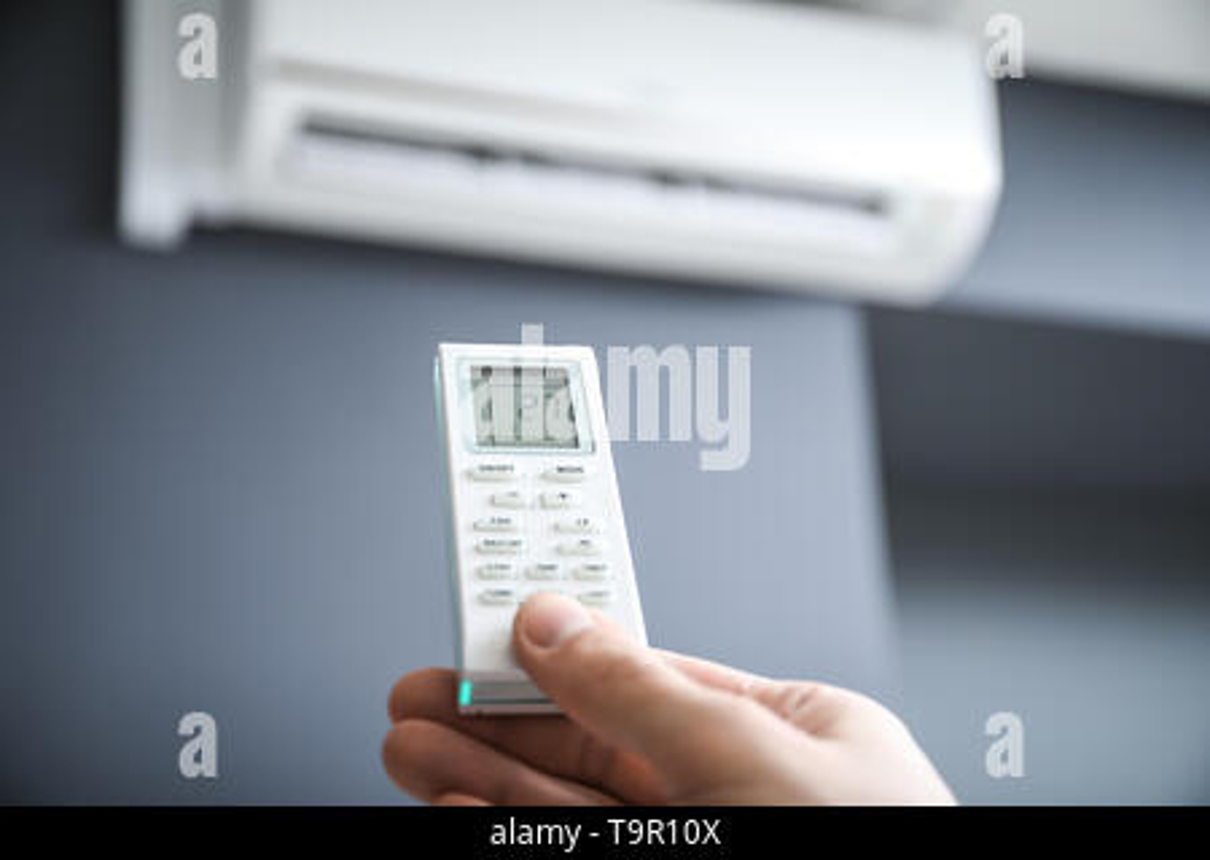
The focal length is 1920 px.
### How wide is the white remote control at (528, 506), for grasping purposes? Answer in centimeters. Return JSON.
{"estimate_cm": 5.1}

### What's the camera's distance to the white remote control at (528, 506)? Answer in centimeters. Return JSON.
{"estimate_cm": 56.9}

